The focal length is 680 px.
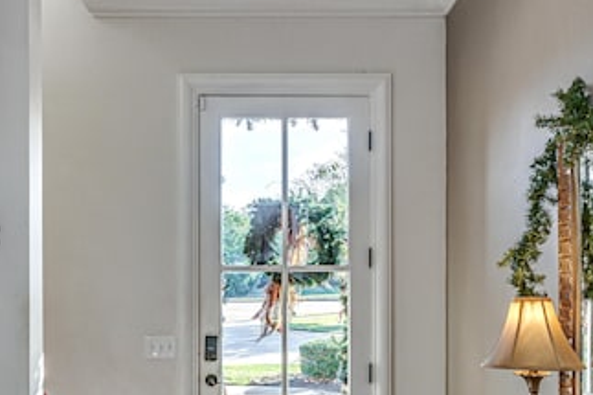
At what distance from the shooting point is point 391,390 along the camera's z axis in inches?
123

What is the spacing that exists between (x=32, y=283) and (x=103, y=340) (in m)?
1.17

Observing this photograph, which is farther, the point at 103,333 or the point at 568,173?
the point at 103,333

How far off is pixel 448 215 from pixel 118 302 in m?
1.60

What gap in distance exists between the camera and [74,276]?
315cm

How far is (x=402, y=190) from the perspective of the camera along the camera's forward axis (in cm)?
324

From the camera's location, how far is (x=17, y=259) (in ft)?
6.57

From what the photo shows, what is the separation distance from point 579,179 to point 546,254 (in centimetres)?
34

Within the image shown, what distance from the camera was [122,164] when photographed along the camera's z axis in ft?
10.5

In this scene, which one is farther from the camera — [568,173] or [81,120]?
[81,120]

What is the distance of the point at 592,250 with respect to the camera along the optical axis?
5.54 feet

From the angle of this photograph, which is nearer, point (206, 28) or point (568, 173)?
point (568, 173)

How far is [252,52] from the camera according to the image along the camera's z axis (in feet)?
10.7

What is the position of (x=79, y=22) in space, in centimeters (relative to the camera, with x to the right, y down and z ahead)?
(-102, -81, 327)

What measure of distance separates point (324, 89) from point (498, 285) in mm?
1293

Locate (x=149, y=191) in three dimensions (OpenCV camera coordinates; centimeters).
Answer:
(-69, -2, 319)

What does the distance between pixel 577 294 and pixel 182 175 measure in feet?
6.33

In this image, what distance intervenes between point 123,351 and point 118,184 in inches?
30.9

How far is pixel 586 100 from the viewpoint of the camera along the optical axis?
1.76 metres

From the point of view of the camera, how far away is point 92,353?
3.11m

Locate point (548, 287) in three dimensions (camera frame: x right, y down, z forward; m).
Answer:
(0.76, 0.27, 2.05)
